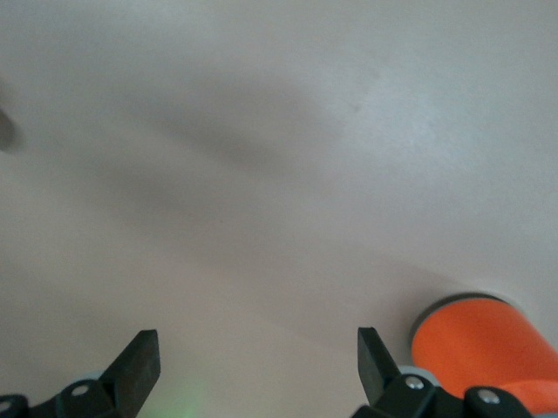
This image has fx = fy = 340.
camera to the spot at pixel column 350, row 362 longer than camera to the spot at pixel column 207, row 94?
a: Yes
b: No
a: Yes
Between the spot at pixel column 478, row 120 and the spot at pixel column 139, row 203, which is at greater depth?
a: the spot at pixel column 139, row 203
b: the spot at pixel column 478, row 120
a: the spot at pixel column 139, row 203
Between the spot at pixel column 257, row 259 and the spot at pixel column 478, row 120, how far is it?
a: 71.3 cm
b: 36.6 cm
b: 36.6 cm
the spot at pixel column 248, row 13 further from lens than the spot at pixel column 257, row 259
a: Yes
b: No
b: No
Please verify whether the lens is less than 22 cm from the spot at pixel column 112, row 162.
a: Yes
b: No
b: No
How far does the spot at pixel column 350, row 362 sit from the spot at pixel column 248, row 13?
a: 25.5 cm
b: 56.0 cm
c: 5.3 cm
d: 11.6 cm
b: 56.0 cm
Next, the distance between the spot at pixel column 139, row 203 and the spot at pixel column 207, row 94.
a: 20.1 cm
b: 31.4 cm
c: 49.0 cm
a: 20.1 cm
